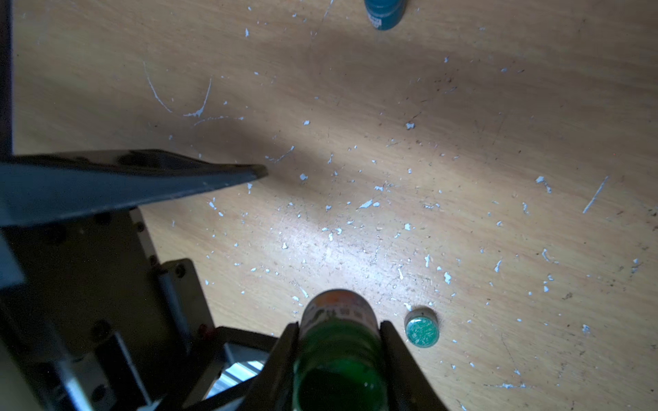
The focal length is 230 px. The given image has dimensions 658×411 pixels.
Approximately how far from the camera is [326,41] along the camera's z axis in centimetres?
22.1

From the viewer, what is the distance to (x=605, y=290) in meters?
0.198

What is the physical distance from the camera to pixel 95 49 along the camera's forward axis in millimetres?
289

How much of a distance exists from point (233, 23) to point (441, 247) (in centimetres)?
30.2

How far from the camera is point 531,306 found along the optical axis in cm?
21.4

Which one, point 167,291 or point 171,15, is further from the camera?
point 171,15

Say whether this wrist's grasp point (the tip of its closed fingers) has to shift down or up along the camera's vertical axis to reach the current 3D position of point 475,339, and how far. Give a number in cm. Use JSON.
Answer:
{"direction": "down", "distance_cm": 7.7}

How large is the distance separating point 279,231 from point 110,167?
17.9 cm

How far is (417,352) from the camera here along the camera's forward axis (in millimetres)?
248

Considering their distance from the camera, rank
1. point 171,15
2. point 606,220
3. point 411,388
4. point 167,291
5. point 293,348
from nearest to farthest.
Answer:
point 411,388 → point 293,348 → point 167,291 → point 606,220 → point 171,15

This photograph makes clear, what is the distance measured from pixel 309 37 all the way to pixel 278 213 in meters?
0.170

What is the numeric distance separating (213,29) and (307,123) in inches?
5.59

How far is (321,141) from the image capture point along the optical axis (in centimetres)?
23.8

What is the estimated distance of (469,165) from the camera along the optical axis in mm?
208

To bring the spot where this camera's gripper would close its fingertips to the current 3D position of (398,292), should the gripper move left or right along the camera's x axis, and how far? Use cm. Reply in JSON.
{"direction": "right", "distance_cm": 6.8}

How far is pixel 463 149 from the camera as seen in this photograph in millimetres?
207

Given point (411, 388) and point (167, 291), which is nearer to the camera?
point (411, 388)

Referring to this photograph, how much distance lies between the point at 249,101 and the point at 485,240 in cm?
27.2

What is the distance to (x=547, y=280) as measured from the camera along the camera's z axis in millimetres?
208

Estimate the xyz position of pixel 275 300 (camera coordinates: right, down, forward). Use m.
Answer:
(-0.070, 0.111, 0.281)

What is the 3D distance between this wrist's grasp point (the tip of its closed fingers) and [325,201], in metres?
0.161

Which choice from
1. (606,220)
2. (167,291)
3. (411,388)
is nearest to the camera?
(411,388)

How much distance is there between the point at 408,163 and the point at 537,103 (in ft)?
0.358

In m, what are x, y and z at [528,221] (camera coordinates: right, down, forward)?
(0.173, 0.014, 0.204)

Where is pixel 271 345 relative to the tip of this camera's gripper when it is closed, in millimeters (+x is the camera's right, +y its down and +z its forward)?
(-39, 31, 48)

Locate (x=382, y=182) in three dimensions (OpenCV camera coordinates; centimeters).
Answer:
(5.0, -2.0, 22.9)

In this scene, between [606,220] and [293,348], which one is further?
[606,220]
